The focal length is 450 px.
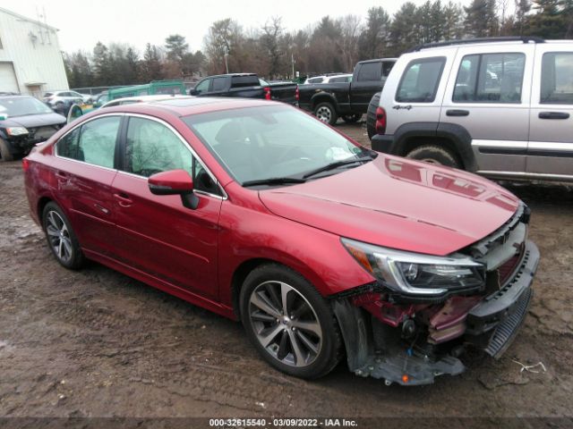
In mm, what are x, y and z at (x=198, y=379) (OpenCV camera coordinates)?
(-569, 1065, 2873)

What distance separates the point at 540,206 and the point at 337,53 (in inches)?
2639

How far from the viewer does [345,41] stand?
70312 mm

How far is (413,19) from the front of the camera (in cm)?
6203

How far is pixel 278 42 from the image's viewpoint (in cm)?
6581

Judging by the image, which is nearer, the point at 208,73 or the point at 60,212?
the point at 60,212

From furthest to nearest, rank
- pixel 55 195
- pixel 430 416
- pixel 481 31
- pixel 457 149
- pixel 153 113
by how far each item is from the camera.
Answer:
1. pixel 481 31
2. pixel 457 149
3. pixel 55 195
4. pixel 153 113
5. pixel 430 416

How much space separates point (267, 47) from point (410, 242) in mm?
66082

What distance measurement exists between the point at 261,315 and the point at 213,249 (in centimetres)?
54

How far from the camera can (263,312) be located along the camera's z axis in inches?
113

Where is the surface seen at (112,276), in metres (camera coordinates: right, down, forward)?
(-1.75, 0.62, 4.47)

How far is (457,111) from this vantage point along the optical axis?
548 cm

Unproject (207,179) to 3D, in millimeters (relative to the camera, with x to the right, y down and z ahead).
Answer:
(-539, -241, 3033)

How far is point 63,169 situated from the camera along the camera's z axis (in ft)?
13.9

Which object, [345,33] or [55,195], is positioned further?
[345,33]

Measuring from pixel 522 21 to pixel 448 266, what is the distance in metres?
44.1

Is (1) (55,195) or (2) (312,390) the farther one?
(1) (55,195)

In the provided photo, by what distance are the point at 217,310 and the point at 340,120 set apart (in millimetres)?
14964

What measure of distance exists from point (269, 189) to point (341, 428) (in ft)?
4.80

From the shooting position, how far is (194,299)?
3.29m

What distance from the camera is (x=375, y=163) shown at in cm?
362

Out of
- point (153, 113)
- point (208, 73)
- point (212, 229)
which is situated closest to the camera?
point (212, 229)

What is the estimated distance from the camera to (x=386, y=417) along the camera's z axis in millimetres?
2461
